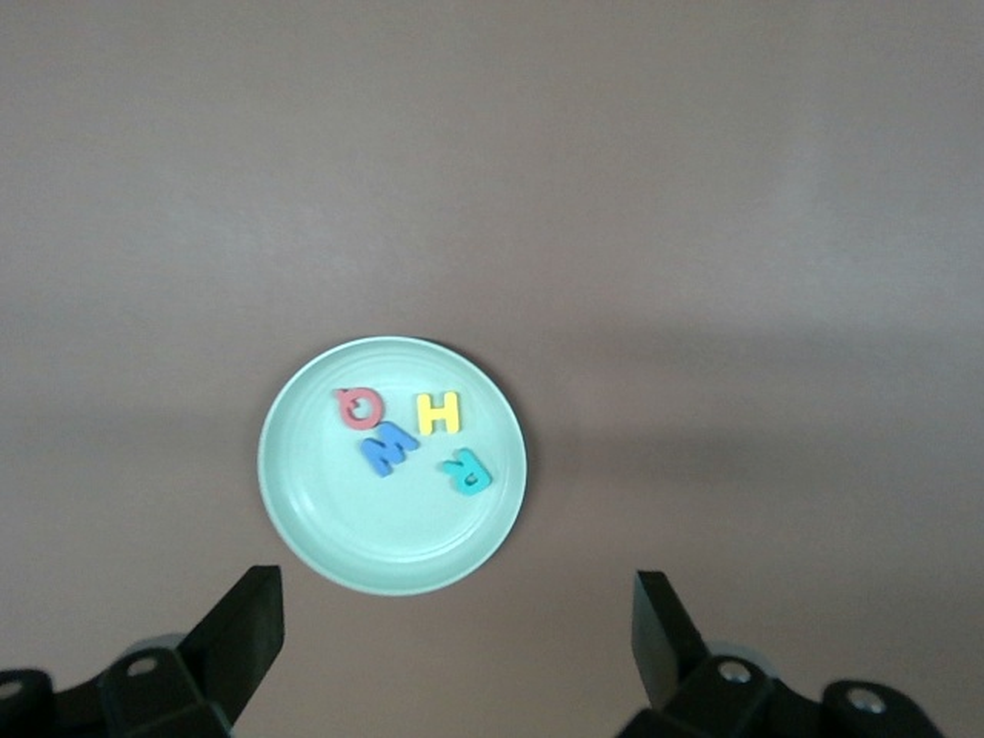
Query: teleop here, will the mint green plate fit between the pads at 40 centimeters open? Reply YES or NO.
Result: YES
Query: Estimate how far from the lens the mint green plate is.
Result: 47.4 centimeters
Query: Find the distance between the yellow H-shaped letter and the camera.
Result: 45.7 centimeters
